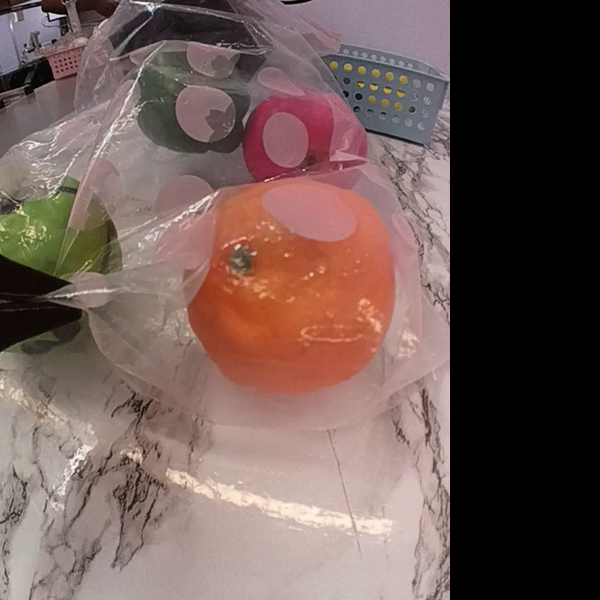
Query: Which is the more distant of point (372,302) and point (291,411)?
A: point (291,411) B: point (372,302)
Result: A
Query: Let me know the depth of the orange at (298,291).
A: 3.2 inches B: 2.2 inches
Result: A
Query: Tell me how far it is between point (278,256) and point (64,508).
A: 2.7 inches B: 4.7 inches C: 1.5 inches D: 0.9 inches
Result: B
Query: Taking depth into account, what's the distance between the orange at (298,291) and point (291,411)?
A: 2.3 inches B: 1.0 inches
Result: A
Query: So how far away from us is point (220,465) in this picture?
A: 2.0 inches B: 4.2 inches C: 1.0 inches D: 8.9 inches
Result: B
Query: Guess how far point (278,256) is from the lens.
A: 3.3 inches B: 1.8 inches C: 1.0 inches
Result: A
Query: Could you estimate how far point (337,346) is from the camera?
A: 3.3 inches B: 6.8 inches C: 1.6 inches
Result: A
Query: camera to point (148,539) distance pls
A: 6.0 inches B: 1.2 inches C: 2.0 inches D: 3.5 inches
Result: D
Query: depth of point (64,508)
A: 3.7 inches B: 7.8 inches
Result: A
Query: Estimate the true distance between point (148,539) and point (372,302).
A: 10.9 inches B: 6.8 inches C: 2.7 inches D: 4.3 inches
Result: D
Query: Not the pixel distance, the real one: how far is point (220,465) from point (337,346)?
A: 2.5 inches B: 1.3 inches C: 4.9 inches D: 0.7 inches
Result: A
